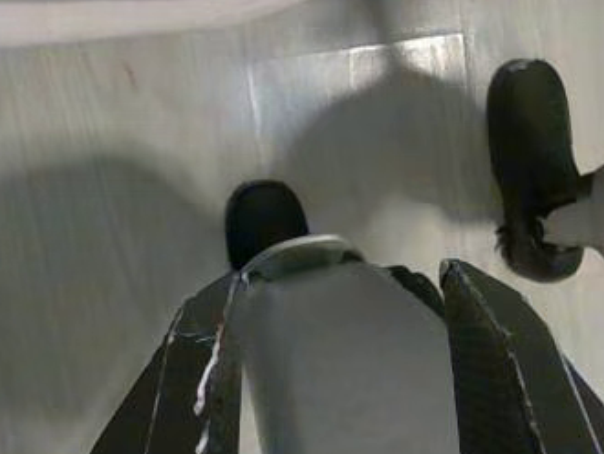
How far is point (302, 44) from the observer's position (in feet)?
1.987

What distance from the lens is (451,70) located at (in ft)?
2.030

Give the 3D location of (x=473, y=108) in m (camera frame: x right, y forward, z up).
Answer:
(0.143, 0.622, 0.099)

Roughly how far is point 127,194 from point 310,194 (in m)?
0.151

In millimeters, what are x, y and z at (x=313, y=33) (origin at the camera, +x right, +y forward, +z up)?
(10, 604, 159)

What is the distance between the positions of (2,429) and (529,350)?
0.646 m

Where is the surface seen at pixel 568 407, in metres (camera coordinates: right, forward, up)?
(0.028, 0.081, -0.019)

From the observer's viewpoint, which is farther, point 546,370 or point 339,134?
point 339,134

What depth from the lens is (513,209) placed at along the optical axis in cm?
64.3

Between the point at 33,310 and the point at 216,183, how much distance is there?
187mm

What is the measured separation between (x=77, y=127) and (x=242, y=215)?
151mm

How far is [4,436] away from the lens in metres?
0.649

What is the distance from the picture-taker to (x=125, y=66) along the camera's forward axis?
0.592 meters

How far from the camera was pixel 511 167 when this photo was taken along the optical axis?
2.074ft

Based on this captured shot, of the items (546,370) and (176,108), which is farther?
(176,108)

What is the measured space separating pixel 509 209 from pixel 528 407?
1.934ft

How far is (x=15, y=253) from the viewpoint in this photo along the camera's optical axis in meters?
0.617

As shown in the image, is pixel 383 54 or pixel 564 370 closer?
pixel 564 370

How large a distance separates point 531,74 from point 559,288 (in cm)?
23.6

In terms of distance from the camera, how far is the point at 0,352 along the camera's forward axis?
0.633 metres

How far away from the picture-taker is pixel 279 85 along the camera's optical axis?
0.610 meters
